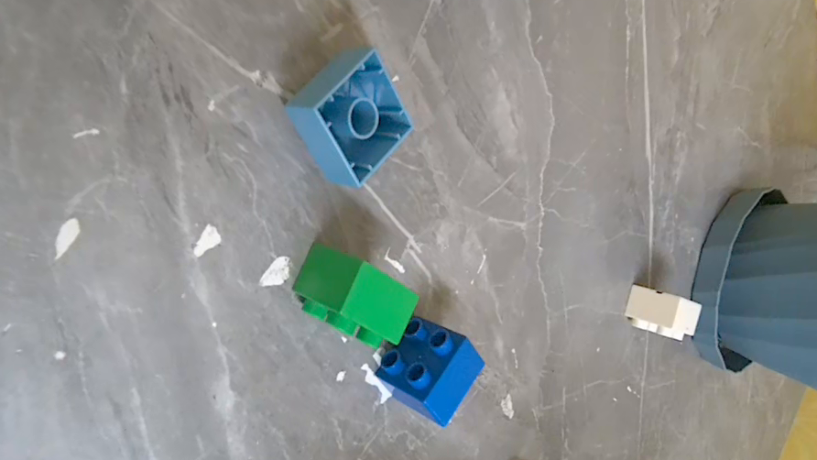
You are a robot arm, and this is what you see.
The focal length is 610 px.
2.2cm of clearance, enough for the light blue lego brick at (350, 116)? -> No.
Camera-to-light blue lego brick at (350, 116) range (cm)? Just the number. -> 21.6
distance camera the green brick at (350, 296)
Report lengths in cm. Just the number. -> 20.8
